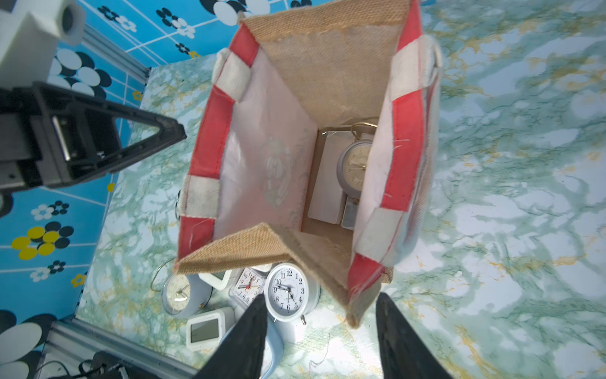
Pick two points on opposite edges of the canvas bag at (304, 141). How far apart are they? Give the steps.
Actual size ≈ 21.7 cm
Opposite edges: (204, 114), (432, 176)
Size in pixels = √((432 - 204)² + (176 - 114)²) = 236 px
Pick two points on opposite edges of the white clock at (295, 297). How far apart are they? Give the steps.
Actual size ≈ 8.7 cm
Opposite edges: (265, 280), (314, 308)
Size in pixels = √((314 - 265)² + (308 - 280)²) = 56 px
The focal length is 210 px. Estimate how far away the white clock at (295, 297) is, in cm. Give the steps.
Depth = focal length · actual size / size in pixels = 210 · 8.7 / 56 = 32.6 cm
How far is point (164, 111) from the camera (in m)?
0.61
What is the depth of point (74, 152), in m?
0.16
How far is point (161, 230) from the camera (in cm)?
50.2
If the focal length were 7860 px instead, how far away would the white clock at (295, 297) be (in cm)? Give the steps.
Depth = focal length · actual size / size in pixels = 7860 · 8.7 / 56 = 1221.1 cm
